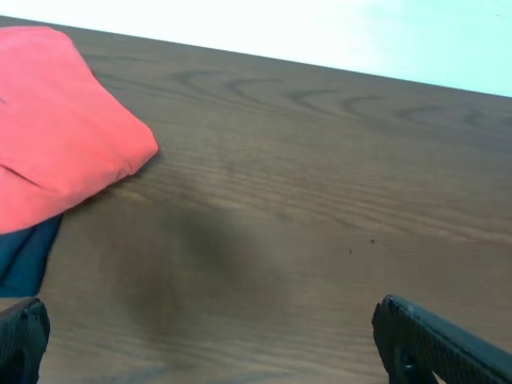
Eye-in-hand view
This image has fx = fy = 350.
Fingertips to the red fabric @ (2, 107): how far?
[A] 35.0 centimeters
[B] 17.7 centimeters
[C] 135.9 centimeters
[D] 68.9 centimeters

[A]

